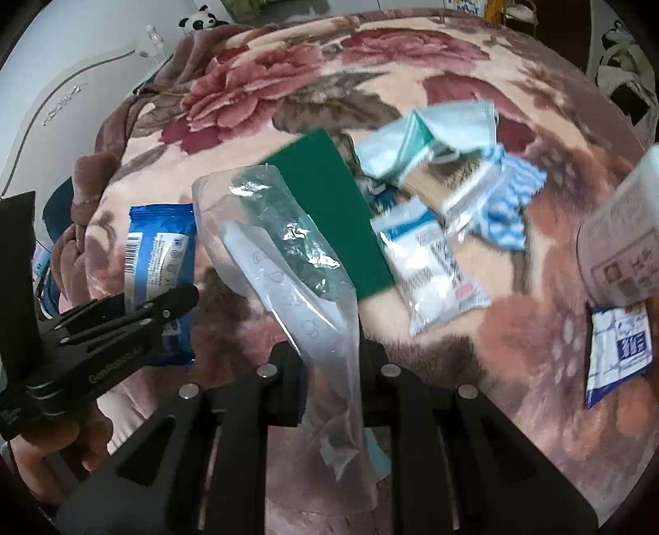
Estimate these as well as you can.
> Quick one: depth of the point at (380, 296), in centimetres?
It's 19.8 centimetres away.
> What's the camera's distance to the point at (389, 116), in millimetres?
306 millimetres or so.
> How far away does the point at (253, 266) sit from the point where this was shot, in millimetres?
Somewhere near 105 millimetres.
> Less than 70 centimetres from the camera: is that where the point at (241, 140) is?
yes
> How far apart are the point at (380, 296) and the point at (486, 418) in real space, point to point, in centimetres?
About 14.7 centimetres apart.
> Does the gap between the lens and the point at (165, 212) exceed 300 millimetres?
no
